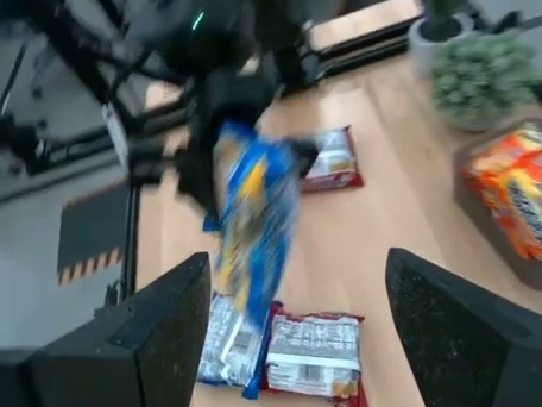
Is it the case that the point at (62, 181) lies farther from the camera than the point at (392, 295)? yes
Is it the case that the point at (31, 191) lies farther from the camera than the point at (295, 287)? yes
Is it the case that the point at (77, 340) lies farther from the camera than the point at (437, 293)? no
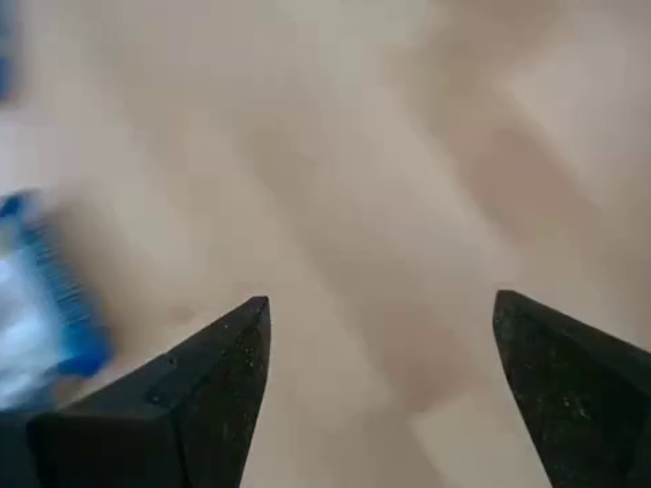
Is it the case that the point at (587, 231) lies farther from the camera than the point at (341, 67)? no
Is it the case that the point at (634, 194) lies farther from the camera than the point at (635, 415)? yes
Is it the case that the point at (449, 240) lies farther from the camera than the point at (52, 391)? no
